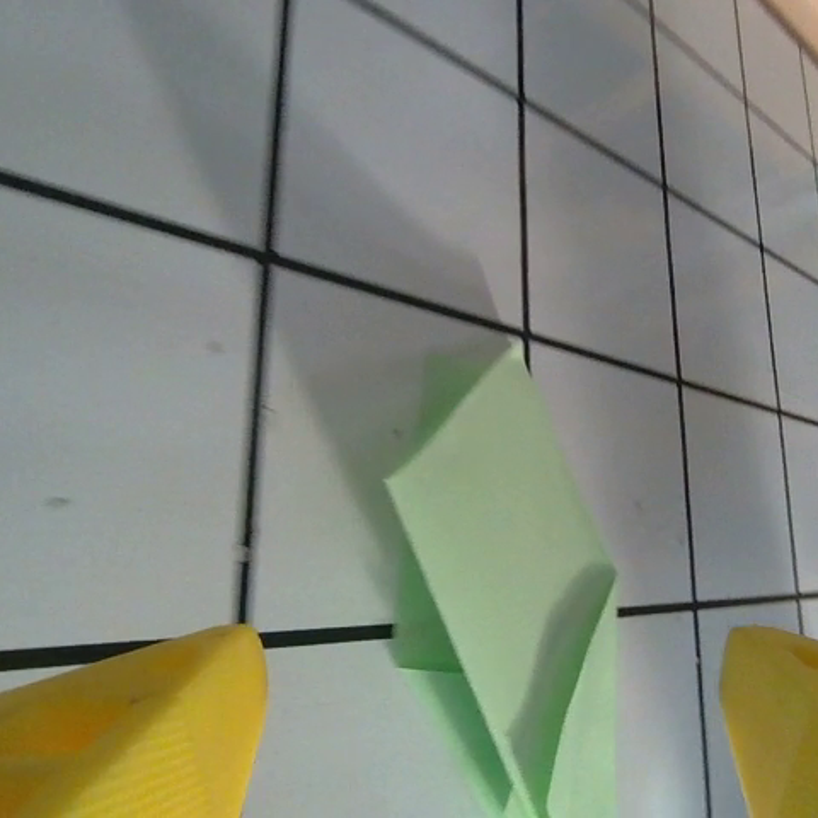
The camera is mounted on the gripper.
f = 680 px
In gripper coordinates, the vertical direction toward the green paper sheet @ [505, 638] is down.
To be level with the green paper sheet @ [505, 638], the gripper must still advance 4 in.
